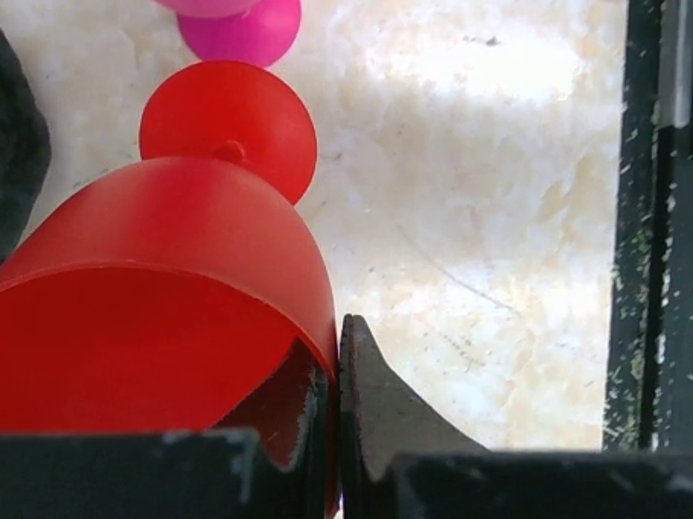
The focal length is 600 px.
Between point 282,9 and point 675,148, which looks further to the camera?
point 675,148

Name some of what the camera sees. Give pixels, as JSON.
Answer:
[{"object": "red glass", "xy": [146, 302]}]

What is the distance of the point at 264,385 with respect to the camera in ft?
0.324

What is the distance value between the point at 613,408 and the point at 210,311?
13.20 inches

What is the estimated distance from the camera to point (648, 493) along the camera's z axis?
0.106 feet

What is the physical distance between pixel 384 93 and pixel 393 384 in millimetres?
295

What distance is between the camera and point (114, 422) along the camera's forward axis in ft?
0.498

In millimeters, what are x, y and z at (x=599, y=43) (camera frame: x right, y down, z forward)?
(159, -136, 373)

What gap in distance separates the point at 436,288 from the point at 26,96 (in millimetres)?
260

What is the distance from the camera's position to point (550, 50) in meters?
0.372

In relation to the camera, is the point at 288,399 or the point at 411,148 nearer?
the point at 288,399

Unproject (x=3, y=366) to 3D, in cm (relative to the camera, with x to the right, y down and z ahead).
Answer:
(-7.7, 2.4, 13.2)

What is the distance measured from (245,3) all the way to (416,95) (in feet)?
0.489

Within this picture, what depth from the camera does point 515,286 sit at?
0.383 meters

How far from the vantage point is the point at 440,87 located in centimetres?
36.9

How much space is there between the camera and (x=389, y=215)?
37.4 cm

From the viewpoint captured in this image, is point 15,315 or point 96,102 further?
point 96,102

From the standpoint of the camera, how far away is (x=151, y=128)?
0.241 metres
